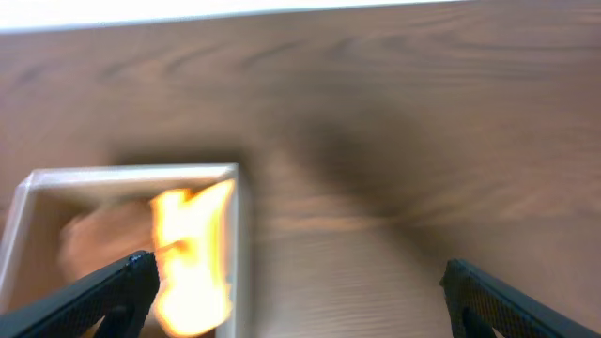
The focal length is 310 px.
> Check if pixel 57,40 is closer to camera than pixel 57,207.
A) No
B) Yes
A) No
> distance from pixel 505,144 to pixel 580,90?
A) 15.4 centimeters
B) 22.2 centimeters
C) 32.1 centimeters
A) 15.4 centimeters
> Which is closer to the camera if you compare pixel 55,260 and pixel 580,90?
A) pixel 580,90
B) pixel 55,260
B) pixel 55,260
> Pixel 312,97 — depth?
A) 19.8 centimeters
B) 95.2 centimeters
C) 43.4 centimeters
C) 43.4 centimeters
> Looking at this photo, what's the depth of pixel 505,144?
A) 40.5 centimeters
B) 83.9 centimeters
A) 40.5 centimeters
